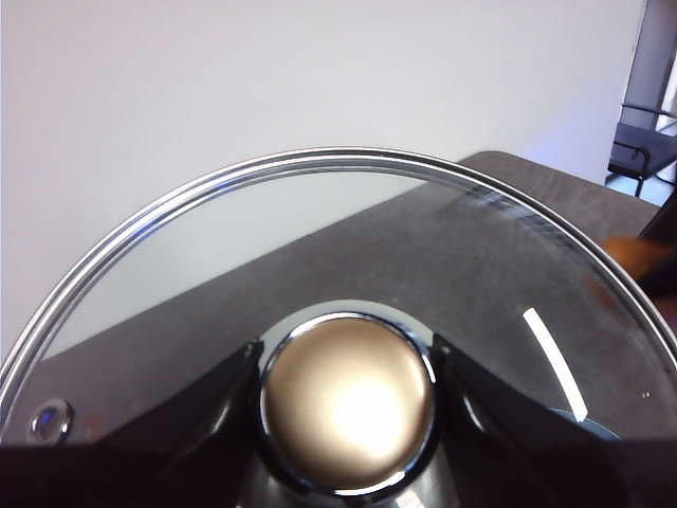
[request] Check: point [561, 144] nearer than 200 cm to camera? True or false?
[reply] True
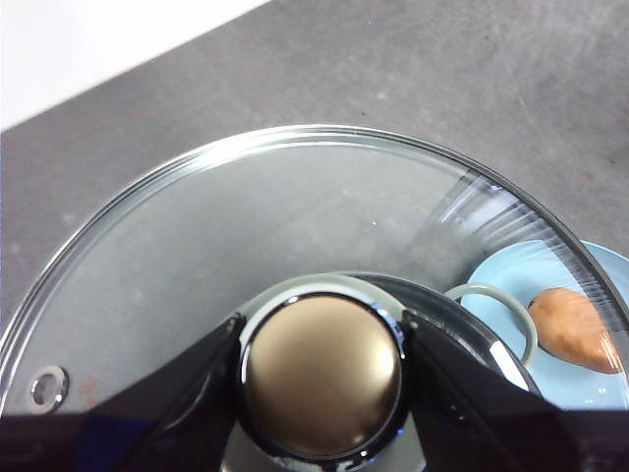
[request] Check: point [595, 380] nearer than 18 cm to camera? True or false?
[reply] False
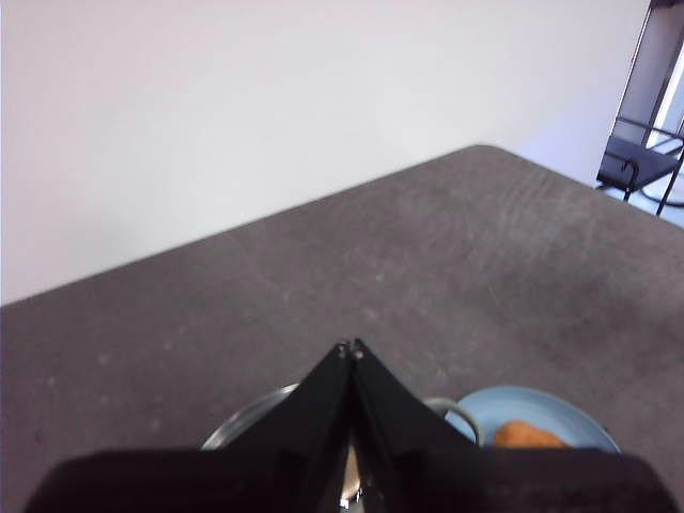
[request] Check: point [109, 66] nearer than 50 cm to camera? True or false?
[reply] False
